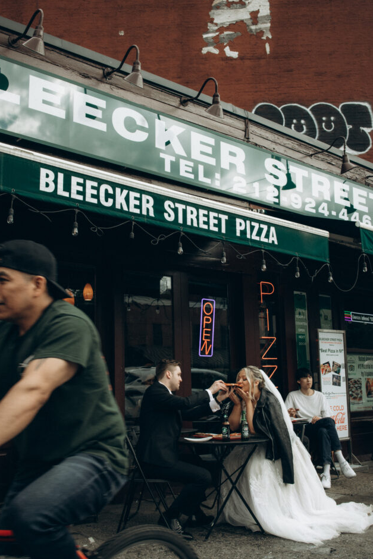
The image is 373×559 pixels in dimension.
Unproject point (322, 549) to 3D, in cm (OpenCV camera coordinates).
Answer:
(109, 217, 431)

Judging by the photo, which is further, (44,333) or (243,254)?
(243,254)

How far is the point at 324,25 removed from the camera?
15593 millimetres

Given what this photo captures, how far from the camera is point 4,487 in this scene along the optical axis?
5.28 m

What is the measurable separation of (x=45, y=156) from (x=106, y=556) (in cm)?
352

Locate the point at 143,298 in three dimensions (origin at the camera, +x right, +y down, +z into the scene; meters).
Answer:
(-0.54, 0.23, 6.67)

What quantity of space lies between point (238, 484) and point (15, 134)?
13.3ft

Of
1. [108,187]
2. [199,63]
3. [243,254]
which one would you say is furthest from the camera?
[199,63]

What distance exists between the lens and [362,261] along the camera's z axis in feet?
29.7

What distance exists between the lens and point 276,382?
8093mm

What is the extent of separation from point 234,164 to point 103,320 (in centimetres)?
286

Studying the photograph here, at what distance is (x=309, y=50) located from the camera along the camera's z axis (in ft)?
50.9

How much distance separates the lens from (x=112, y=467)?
79.5 inches

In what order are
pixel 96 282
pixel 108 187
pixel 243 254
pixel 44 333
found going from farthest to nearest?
pixel 243 254
pixel 96 282
pixel 108 187
pixel 44 333

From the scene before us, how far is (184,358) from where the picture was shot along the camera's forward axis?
6.87m

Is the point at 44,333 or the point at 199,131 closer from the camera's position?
the point at 44,333

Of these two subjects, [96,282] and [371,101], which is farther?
[371,101]

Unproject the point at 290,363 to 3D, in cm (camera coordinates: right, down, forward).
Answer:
(156, 127, 810)

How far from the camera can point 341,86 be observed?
1576cm

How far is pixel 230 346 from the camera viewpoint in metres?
7.51

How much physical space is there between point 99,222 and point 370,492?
450cm

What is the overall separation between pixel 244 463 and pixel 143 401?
1106mm

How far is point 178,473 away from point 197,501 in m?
0.32
